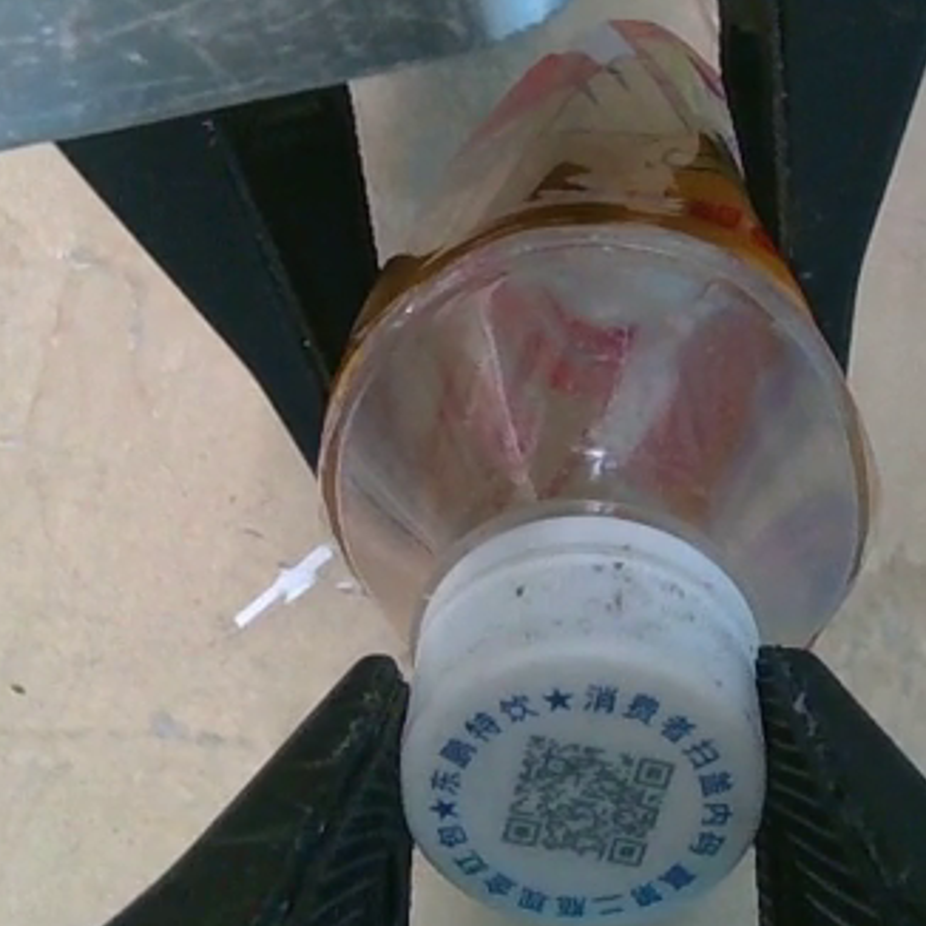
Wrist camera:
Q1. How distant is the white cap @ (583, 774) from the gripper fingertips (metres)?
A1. About 0.009m.

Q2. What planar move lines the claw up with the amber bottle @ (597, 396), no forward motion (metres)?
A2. 0.001m to the right and 0.016m up.

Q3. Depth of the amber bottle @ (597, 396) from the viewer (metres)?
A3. About 0.111m.

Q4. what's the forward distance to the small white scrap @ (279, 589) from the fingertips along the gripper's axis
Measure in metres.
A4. About 0.149m.

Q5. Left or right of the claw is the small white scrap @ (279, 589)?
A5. Left.

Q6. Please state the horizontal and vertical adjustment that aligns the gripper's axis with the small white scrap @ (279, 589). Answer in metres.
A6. 0.077m to the left and 0.116m down.

